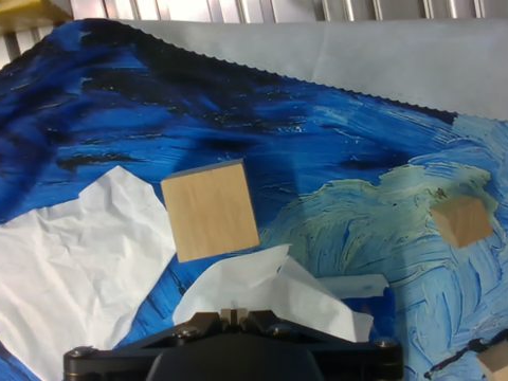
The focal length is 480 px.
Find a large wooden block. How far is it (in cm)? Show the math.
Pixel: (207, 199)
Edges: (200, 168), (219, 253)
Size in pixels = sqrt((219 - 200)^2 + (253 - 168)^2) = 87 px
Actual size ≈ 6.1 cm
Depth = focal length * actual size / size in pixels = 480 * 6.1 / 87 = 33.7 cm
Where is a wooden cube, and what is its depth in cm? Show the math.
Pixel: (458, 215)
Edges: (453, 199), (471, 242)
Size in pixels = sqrt((471 - 453)^2 + (242 - 199)^2) = 47 px
Actual size ≈ 3.5 cm
Depth = focal length * actual size / size in pixels = 480 * 3.5 / 47 = 35.7 cm
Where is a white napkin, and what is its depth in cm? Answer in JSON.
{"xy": [59, 271], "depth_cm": 38.7}
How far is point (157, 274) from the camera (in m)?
0.384
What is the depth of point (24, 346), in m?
0.398
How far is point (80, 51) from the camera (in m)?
0.345
